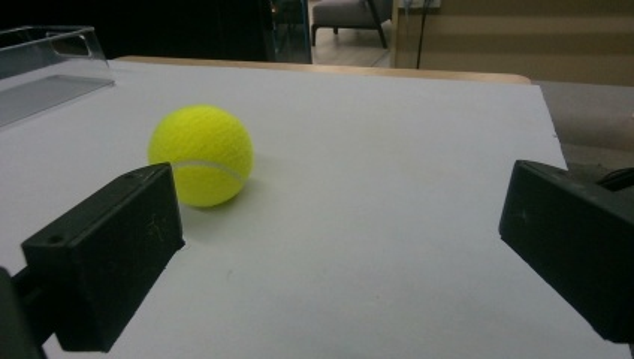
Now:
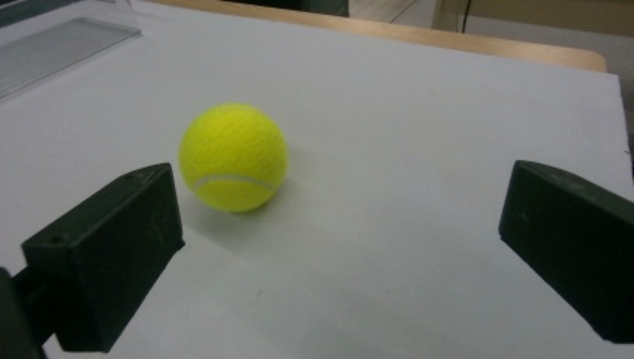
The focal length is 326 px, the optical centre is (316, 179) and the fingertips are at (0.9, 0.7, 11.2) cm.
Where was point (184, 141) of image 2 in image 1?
[153, 136]
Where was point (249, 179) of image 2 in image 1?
[215, 165]
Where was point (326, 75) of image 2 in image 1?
[290, 102]
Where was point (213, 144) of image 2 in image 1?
[180, 133]
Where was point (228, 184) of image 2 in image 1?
[195, 170]
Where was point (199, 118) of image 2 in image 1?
[167, 115]
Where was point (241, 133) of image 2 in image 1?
[207, 123]
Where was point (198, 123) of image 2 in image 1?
[166, 119]
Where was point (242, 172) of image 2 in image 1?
[209, 158]
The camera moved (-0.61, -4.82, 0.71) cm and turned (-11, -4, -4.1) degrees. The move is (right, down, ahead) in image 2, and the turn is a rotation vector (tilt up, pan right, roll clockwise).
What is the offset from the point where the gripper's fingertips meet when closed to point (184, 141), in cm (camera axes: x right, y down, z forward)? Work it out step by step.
Same point in image 1: (153, 136)
Lens distortion: small
Corrected for the turn = (153, 136) rotated by (11, 4, 4.1) degrees = (179, 61)
Shift in y = 61 − 141 = -80 px
Pixels from centre = 61 − 179 = -118 px
Depth = (focal length × move down − pixels from centre × move ahead) / shift = (326 × (-4.82) − (-118) × 0.71) / (-80) = (-1571.32 − (-83.78)) / (-80) = -1487.54 / (-80) = 18.6 cm
Right of the camera = (x − centre x) × depth / focal length = (184 − 316) × 18.6 / 326 = -7.5 cm
Down from the camera = (y − centre y) × depth / focal length = (141 − 179) × 18.6 / 326 = -2.2 cm
From the fingertips = (right, down, depth) − fingertips = (-7.5, -2.2, 18.6) − (0.9, 0.7, 11.2) = (-8.4, -2.9, 7.4) cm
Between the fingers? no
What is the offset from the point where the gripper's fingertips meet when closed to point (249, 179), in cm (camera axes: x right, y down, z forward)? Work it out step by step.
Same point in image 1: (215, 165)
Lens distortion: small
Corrected for the turn = (215, 165) rotated by (11, 4, 4.1) degrees = (240, 95)
Shift in y = 95 − 179 = -84 px
Pixels from centre = 95 − 179 = -84 px
Depth = (focal length × move down − pixels from centre × move ahead) / shift = (326 × (-4.82) − (-84) × 0.71) / (-84) = (-1571.32 − (-59.64)) / (-84) = -1511.68 / (-84) = 18.0 cm
Right of the camera = (x − centre x) × depth / focal length = (249 − 316) × 18.0 / 326 = -3.7 cm
Down from the camera = (y − centre y) × depth / focal length = (179 − 179) × 18.0 / 326 = 0.0 cm
From the fingertips = (right, down, depth) − fingertips = (-3.7, 0.0, 18.0) − (0.9, 0.7, 11.2) = (-4.6, -0.7, 6.8) cm
Between the fingers? no
